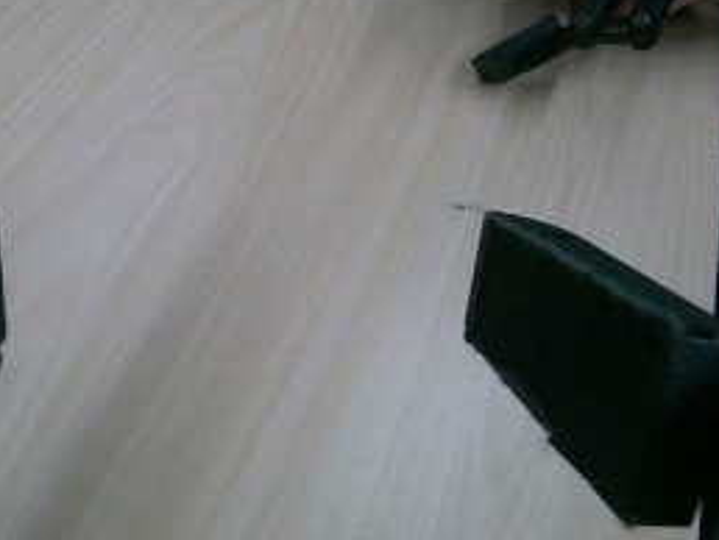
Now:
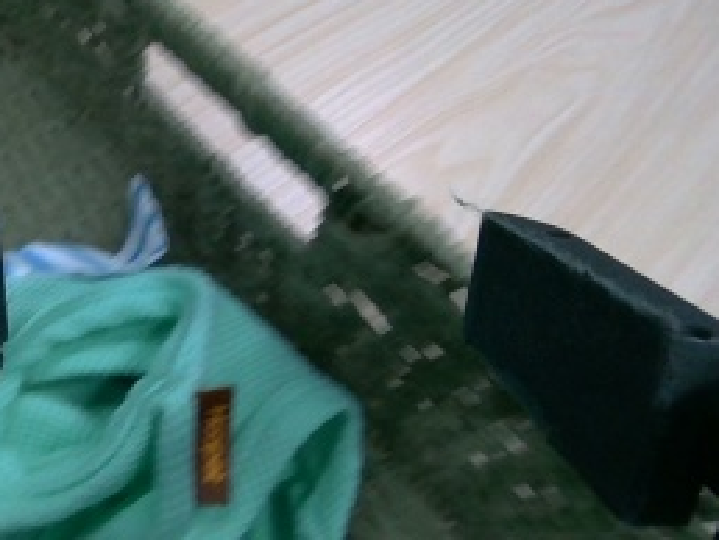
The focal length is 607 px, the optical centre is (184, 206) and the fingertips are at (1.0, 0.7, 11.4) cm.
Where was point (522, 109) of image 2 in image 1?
[119, 193]
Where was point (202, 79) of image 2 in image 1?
out of view
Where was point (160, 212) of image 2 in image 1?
out of view
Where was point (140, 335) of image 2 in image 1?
out of view
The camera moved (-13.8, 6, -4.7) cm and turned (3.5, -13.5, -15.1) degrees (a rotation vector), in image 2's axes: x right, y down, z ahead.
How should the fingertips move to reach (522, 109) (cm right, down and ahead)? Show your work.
Match in image 1: (119, 193)
Lens distortion: small
With the camera's turn undone = (119, 193) rotated by (-3.5, 13.5, 15.1) degrees = (262, 232)
Shift in x = 262 - 522 = -260 px
Pixels from centre = 262 - 184 = 78 px
Depth = (focal length * move right - pixels from centre * move ahead) / shift = (607 * (-13.8) - 78 * (-4.7)) / (-260) = (-8376.6 - (-366.6)) / (-260) = -8010 / (-260) = 30.8 cm
Right of the camera ≈ 17.3 cm
Down from the camera ≈ -4.9 cm
Offset = (right, down, depth) - fingertips = (17.3, -4.9, 30.8) - (1.0, 0.7, 11.4) = (16.3, -5.6, 19.4) cm
Between the fingers? no
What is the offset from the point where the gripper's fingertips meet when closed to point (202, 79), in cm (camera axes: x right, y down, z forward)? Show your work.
Match in image 1: out of view, so can't triangulate
Depth ≈ 16.3 cm
Right of the camera = (x - centre x) * depth / focal length = (202 - 184) * 16.3 / 607 = 0.5 cm
Down from the camera = (y - centre y) * depth / focal length = (79 - 206) * 16.3 / 607 = -3.4 cm
Offset = (right, down, depth) - fingertips = (0.5, -3.4, 16.3) - (1.0, 0.7, 11.4) = (-0.5, -4.1, 4.9) cm
Between the fingers? no
